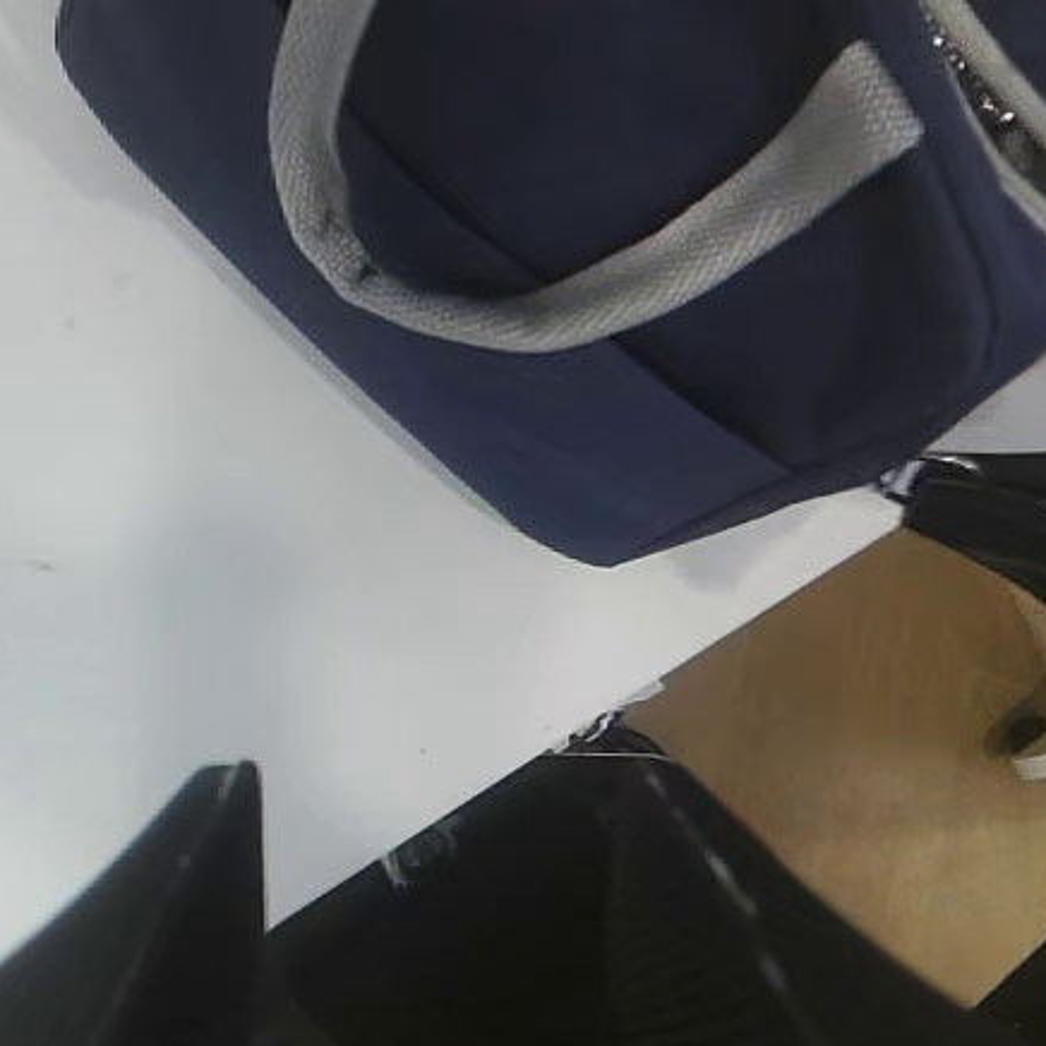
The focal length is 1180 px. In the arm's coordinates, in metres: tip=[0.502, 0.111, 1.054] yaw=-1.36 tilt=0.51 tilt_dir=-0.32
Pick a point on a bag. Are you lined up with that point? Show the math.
Bag: pixel (672, 262)
Where the gripper would land: (205, 697)
Offset right in the picture ≈ 0.076 m
Offset up in the picture ≈ 0.097 m
Picture right, in the arm's axes = (cos(yaw), sin(yaw)) = (cos(-1.36), sin(-1.36)) = (0.209, -0.978)
Picture up, in the arm's axes = (-sin(yaw), cos(yaw)) = (0.978, 0.209)
Move = offset right × picture right + offset up × picture up = 0.076 × (0.209, -0.978) + 0.097 × (0.978, 0.209) = (0.111, -0.054) m
Target = tip + move = (0.502, 0.111) + (0.111, -0.054) = (0.613, 0.057) m
Distance to move = √(0.111² + (-0.054)²) = 0.123 m
Lined up (within 0.02 m)? 0.123 ≥ 0.02, so no
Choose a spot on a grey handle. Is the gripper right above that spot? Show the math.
Grey handle: pixel (855, 125)
Where the gripper would land: (205, 697)
Offset right in the picture ≈ 0.092 m
Offset up in the picture ≈ 0.112 m
Picture right, in the arm's axes = (cos(yaw), sin(yaw)) = (cos(-1.36), sin(-1.36)) = (0.209, -0.978)
Picture up, in the arm's axes = (-sin(yaw), cos(yaw)) = (0.978, 0.209)
Move = offset right × picture right + offset up × picture up = 0.092 × (0.209, -0.978) + 0.112 × (0.978, 0.209) = (0.129, -0.067) m
Target = tip + move = (0.502, 0.111) + (0.129, -0.067) = (0.631, 0.044) m
Distance to move = √(0.129² + (-0.067)²) = 0.145 m
Lined up (within 0.02 m)? 0.145 ≥ 0.02, so no
